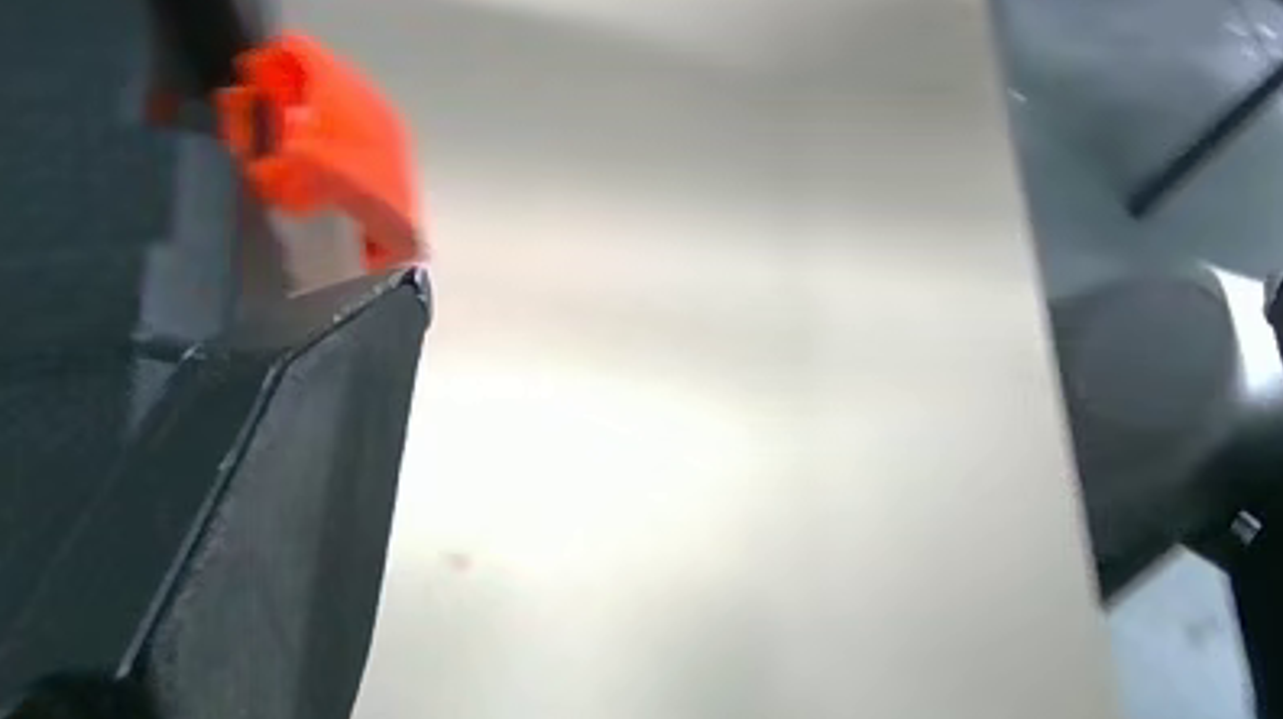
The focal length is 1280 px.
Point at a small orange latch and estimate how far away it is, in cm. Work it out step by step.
Location: (312, 127)
Edge pixels: (237, 84), (415, 207)
Size in pixels = sqrt((415 - 237)^2 + (207 - 84)^2) = 216 px
True size ≈ 3.3 cm
Distance = focal length * true size / size in pixels = 1280 * 3.3 / 216 = 19.6 cm
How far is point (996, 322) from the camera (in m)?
0.258
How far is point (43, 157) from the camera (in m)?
0.161
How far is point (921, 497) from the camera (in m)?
0.230
